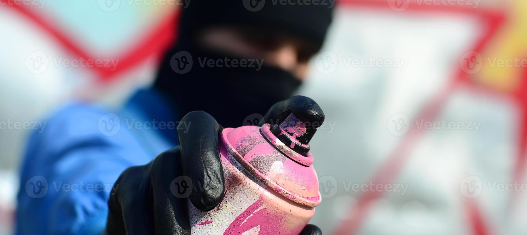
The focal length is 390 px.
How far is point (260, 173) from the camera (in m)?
0.189
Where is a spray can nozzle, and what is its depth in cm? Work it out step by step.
Location: (294, 133)
Edges: (277, 123), (309, 142)
Size in the image = √((309 - 277)² + (142 - 123)²) = 37 px
Actual size ≈ 1.9 cm
Depth = focal length · actual size / size in the image = 390 · 1.9 / 37 = 20.0 cm
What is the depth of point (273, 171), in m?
0.190
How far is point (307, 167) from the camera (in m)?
0.205
